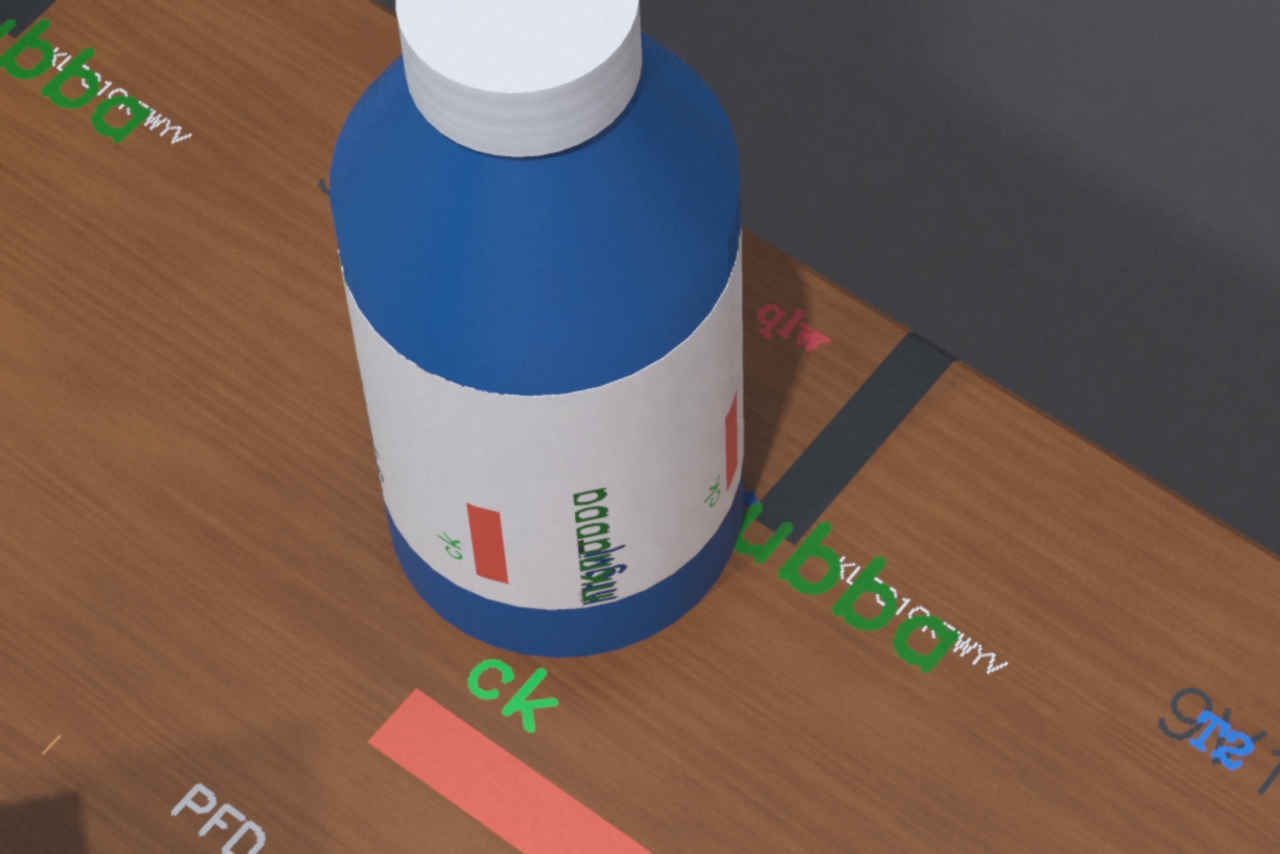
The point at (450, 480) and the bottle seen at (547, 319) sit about 45 millimetres from each other.
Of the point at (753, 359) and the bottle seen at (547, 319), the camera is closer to the bottle seen at (547, 319).
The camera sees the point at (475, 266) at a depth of 446 millimetres.
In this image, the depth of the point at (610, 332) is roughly 451 millimetres.
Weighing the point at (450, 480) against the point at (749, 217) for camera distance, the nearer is the point at (450, 480).
